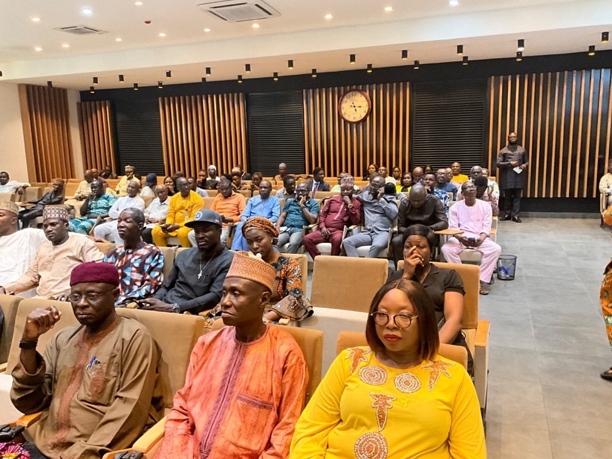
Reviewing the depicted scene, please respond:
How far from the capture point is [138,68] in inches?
408

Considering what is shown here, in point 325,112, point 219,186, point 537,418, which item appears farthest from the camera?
point 325,112

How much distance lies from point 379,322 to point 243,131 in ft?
37.6

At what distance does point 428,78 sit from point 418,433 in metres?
10.4

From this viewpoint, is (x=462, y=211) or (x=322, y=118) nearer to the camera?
(x=462, y=211)

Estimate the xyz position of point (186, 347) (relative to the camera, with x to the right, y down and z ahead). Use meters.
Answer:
(-0.57, 0.57, 2.29)

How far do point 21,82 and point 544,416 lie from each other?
1347 centimetres

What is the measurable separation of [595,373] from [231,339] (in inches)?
110

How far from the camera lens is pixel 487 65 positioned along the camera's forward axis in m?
10.4

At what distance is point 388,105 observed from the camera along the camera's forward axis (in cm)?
1122

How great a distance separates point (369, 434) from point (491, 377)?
2.09 metres

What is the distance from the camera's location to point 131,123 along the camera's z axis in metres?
13.8

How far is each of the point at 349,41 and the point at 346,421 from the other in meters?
8.23

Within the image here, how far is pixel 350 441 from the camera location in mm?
1669

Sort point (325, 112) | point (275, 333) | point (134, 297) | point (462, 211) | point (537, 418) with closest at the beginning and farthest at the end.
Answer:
1. point (275, 333)
2. point (537, 418)
3. point (134, 297)
4. point (462, 211)
5. point (325, 112)

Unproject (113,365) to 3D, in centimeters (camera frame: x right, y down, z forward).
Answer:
(-87, 61, 216)

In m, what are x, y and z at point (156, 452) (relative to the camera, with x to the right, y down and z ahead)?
(-0.59, 0.88, 1.89)

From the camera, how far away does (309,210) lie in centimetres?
656

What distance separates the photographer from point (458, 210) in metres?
5.82

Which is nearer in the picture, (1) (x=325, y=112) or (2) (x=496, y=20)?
(2) (x=496, y=20)

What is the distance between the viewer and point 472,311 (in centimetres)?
304

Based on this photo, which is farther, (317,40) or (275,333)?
(317,40)

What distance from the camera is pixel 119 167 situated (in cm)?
1423
